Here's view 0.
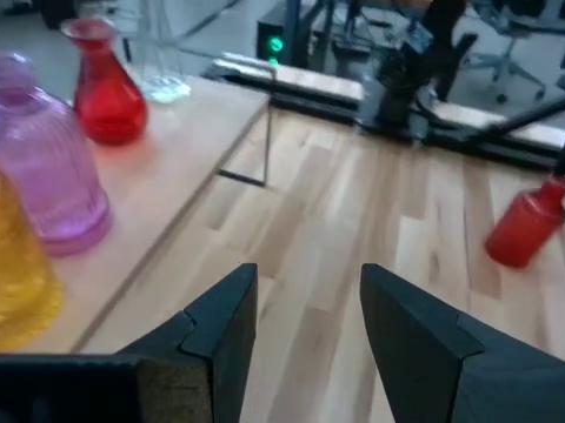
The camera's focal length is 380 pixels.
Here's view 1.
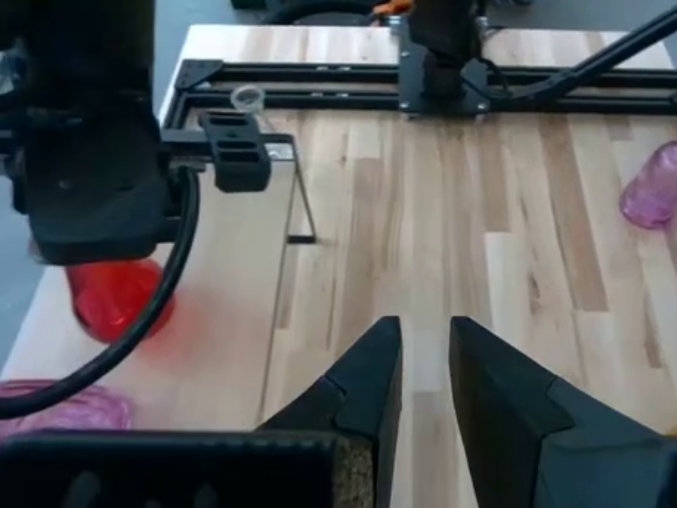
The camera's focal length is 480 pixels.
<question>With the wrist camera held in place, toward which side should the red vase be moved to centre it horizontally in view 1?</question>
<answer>right</answer>
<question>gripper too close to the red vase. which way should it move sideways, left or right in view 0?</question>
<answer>left</answer>
